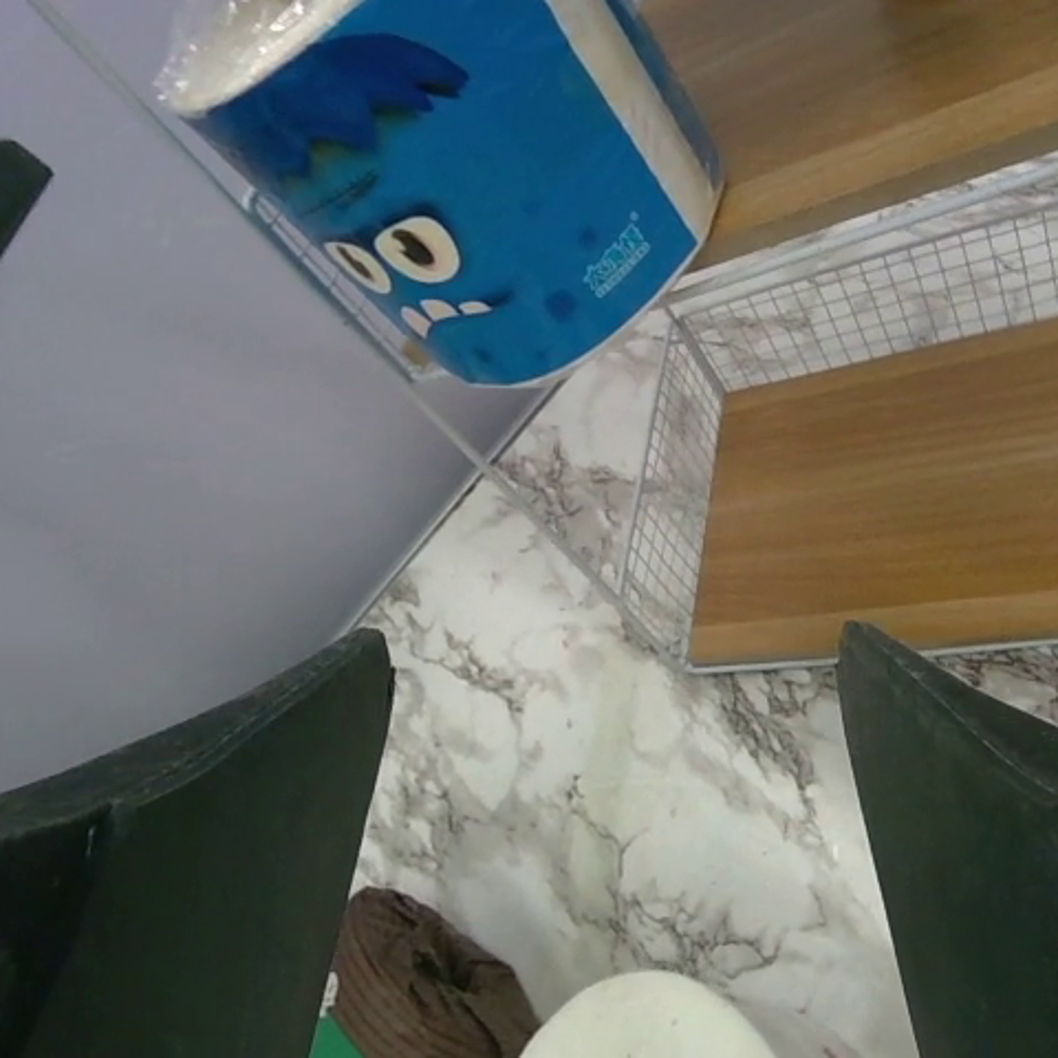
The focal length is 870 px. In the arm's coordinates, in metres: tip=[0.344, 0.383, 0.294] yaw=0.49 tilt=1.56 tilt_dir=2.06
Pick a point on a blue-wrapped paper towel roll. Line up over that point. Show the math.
Blue-wrapped paper towel roll: pixel (499, 164)
Going straight down, the gripper lands at: (950, 975)
Gap right in the image: about -0.010 m
Gap up in the image: about 0.112 m
Image right, in the arm's axes = (cos(yaw), sin(yaw)) = (cos(0.49), sin(0.49)) = (0.882, 0.471)
Image up, in the arm's axes = (-sin(yaw), cos(yaw)) = (-0.471, 0.882)
Move = gap right * image right + gap up * image up = -0.010 * (0.882, 0.471) + 0.112 * (-0.471, 0.882) = (-0.062, 0.094) m
Target = tip + move = (0.344, 0.383) + (-0.062, 0.094) = (0.282, 0.477) m
Length of the move = sqrt((-0.062)^2 + 0.094^2) = 0.113 m
Already lined up (within 0.02 m)? 0.113 >= 0.02, so no
